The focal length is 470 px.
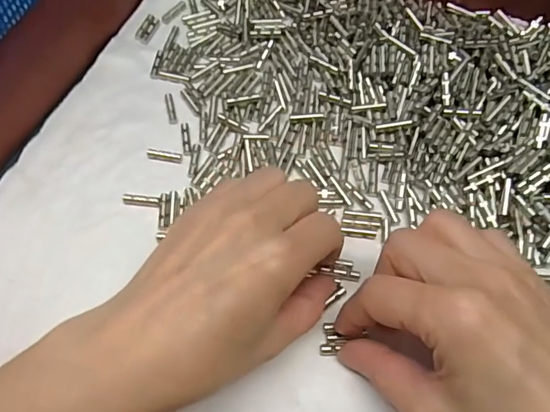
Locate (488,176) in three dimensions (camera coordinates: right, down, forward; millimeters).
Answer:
(113, -16, 258)

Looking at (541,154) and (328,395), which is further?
(541,154)

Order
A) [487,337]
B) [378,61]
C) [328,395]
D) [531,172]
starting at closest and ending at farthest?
[487,337], [328,395], [531,172], [378,61]

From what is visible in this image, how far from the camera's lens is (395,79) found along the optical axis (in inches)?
11.13

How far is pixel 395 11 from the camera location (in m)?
0.30

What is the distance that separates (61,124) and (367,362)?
22.0 centimetres

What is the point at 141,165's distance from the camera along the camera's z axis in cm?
27.2

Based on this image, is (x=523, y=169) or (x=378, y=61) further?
(x=378, y=61)

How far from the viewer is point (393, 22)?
0.990 ft

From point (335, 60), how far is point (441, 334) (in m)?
0.18

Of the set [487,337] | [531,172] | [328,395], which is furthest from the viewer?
[531,172]

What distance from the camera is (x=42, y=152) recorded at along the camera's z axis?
0.899ft

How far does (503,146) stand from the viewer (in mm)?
264

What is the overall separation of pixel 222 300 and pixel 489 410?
0.10 metres

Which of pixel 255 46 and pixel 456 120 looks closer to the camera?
pixel 456 120

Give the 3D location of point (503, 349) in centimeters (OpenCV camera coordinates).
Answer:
(7.4, 4.6, 15.9)

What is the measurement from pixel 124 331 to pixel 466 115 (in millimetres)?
214

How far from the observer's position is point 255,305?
17.7cm

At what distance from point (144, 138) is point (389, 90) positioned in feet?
0.48

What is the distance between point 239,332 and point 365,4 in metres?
0.23

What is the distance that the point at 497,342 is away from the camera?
0.16 meters

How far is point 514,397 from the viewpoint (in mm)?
158

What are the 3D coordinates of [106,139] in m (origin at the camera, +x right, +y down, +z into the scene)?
(-0.101, -0.040, 0.277)
